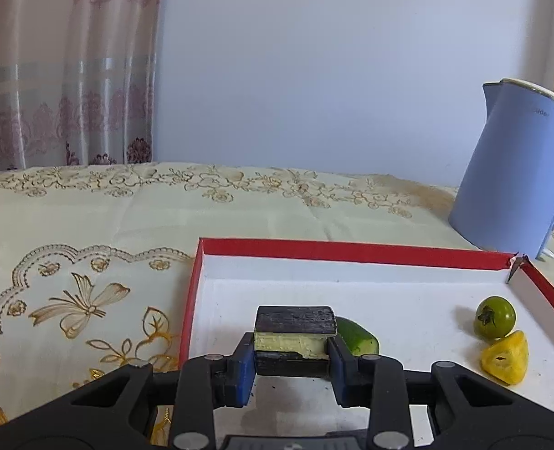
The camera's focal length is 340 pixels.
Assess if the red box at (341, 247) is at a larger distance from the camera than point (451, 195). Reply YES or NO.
NO
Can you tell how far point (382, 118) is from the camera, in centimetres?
Point (382, 118) sits about 96.4 cm away.
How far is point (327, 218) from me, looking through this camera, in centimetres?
Roughly 39.1 cm.
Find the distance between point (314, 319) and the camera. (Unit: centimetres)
14.2 cm from the camera.
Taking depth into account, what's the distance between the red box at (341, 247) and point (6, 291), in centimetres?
It comes to 27.8 cm.
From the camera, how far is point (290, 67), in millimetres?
Roughly 971 mm from the viewpoint.
